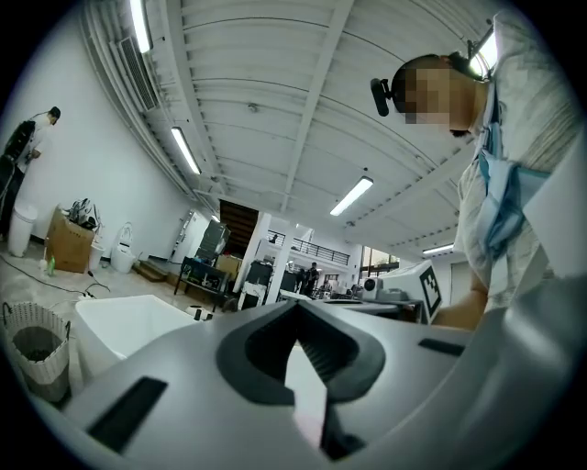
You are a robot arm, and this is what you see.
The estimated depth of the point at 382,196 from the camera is 2.37 m.
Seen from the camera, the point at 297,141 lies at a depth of 1.69 m.
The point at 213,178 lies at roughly 2.60 m from the camera.
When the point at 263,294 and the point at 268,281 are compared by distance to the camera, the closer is the point at 263,294.
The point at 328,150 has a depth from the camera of 1.83 m.
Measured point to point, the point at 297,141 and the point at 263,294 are 2.86 m apart.
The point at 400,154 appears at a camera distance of 1.47 m.
